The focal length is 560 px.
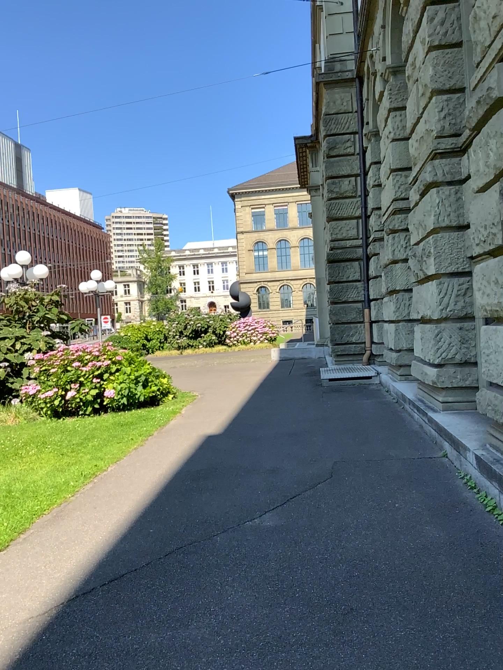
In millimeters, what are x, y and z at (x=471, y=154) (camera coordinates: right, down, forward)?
(1787, -1402, 4520)

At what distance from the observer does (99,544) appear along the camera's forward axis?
3844 mm

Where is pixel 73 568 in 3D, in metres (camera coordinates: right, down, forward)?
(-1.11, 1.50, 3.50)

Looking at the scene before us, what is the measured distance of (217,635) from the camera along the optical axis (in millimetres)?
2641

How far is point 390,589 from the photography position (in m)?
2.96

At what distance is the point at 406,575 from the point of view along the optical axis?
3.09 m

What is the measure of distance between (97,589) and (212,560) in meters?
0.70

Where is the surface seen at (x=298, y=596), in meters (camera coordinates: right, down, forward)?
(0.25, 1.42, 2.95)

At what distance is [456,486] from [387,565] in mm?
1496

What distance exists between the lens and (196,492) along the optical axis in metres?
4.80

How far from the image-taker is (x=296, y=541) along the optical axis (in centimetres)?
366

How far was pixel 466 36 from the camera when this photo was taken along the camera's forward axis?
4742 millimetres

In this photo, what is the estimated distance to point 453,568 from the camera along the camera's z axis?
314 centimetres

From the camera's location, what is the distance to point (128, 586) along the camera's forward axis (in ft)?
10.5
